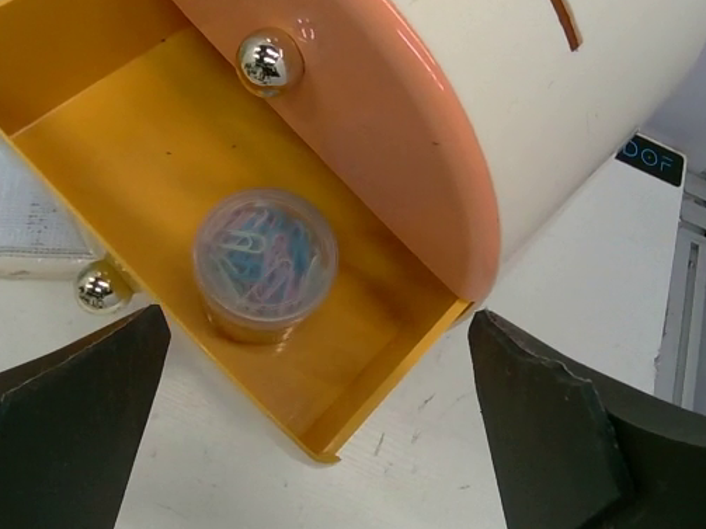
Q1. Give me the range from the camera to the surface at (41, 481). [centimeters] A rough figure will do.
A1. around 9 centimeters

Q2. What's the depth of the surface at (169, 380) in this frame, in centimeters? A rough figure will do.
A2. around 34 centimeters

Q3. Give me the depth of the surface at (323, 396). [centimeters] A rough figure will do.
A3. around 26 centimeters

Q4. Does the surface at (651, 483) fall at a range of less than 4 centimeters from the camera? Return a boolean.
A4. false

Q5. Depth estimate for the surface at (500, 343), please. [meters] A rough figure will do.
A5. around 0.12 meters

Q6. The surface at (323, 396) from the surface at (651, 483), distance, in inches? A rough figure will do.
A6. around 8 inches

